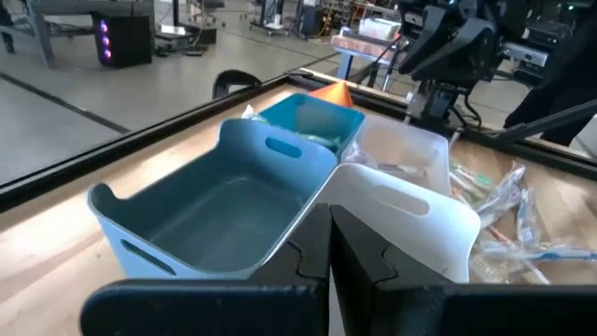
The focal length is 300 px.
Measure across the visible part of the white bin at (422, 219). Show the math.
Physical span ≈ 14.0 cm
Edges: (332, 173), (470, 249)
Span in pixels = √((470 − 332)² + (249 − 173)²) = 158 px
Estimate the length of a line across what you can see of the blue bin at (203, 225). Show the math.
Physical span ≈ 21.9 cm
Edges: (117, 258), (332, 152)
Span in pixels = √((332 − 117)² + (258 − 152)²) = 240 px
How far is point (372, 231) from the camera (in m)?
0.082
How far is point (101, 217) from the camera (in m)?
0.199
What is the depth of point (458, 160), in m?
0.561
